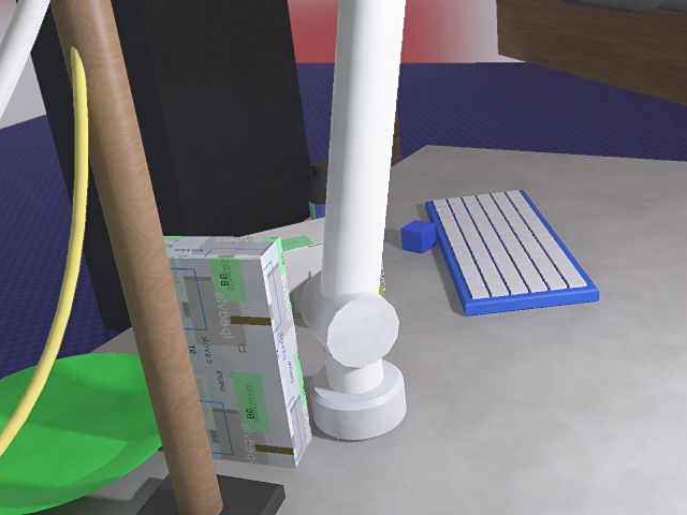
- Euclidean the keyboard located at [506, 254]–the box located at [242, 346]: 39 cm.
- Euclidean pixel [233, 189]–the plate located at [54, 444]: 151 cm.
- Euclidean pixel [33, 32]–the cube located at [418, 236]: 60 cm.
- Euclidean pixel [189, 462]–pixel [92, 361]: 27 cm.
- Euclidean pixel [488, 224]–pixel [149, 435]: 48 cm.
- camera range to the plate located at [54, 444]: 65 cm.
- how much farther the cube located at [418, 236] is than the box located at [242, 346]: 36 cm.
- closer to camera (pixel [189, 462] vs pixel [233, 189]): Pixel [189, 462].
